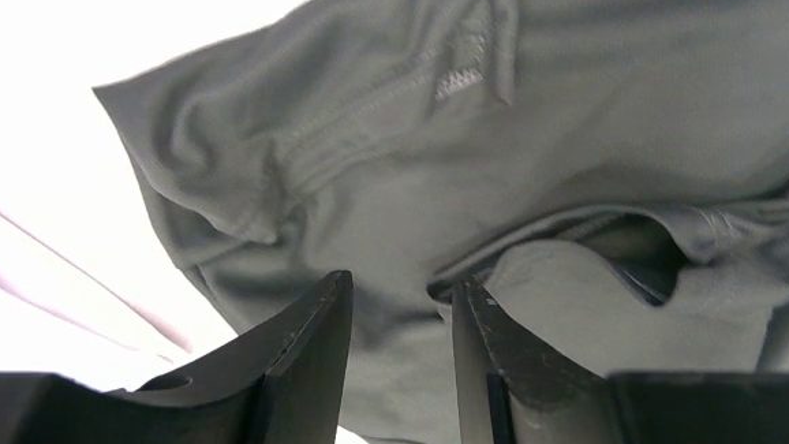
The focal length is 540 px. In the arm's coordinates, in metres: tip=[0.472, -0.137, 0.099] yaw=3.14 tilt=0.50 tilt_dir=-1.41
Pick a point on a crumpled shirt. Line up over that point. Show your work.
Crumpled shirt: at (602, 51)
Spot straight below the gripper: (423, 195)
Offset right in the image ≈ 0.064 m
Offset up in the image ≈ 0.057 m
Image right, in the arm's axes = (cos(yaw), sin(yaw)) = (cos(3.14), sin(3.14)) = (-1.000, 0.002)
Image up, in the arm's axes = (-sin(yaw), cos(yaw)) = (-0.002, -1.000)
Move = offset right * image right + offset up * image up = 0.064 * (-1.000, 0.002) + 0.057 * (-0.002, -1.000) = (-0.064, -0.057) m
New position = tip + move = (0.472, -0.137) + (-0.064, -0.057) = (0.408, -0.194) m
Distance to move = sqrt((-0.064)^2 + (-0.057)^2) = 0.086 m
Lined up already (within 0.02 m)? 0.086 >= 0.02, so no
